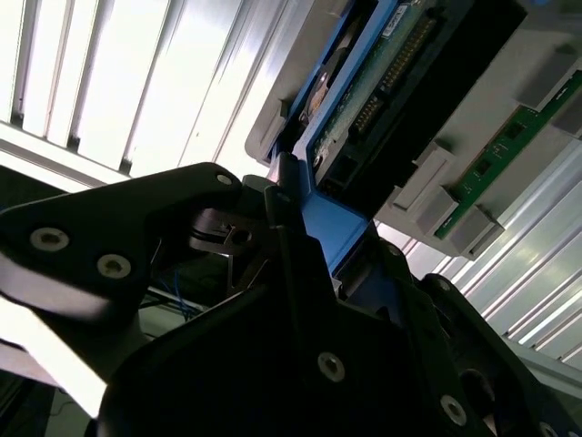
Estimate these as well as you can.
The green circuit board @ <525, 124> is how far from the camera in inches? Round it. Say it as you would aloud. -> Nine inches.
